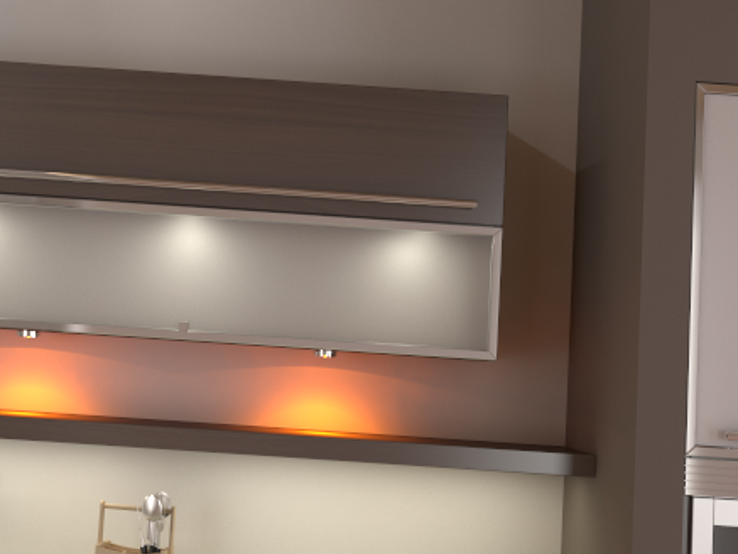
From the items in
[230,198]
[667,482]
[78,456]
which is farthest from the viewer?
[78,456]

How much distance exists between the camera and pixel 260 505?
362cm

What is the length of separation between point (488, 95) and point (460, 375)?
0.71 meters

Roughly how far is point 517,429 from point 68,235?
3.89 ft

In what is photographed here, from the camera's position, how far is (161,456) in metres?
3.60

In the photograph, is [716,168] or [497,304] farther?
[497,304]

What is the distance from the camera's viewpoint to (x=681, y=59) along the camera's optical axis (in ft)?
10.4

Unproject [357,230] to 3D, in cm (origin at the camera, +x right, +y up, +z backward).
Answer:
(-3, 10, -336)

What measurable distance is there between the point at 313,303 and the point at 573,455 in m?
0.66

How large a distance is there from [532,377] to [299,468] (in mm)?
605

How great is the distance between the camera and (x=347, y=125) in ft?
11.0

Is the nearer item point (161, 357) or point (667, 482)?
point (667, 482)

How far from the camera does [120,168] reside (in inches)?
130

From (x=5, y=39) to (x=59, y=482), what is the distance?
109 cm

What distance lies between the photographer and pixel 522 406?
12.1 ft

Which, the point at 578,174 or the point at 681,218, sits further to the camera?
the point at 578,174

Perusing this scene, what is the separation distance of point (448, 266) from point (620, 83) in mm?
555

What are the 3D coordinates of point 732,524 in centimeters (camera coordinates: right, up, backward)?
(72, -49, -312)

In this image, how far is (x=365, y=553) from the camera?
364 cm

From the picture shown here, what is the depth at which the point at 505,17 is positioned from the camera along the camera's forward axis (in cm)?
374

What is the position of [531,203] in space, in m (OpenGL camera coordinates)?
(0.40, 0.18, -3.72)

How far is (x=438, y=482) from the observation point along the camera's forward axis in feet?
12.0

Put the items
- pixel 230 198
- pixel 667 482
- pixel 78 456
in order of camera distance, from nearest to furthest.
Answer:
pixel 667 482
pixel 230 198
pixel 78 456
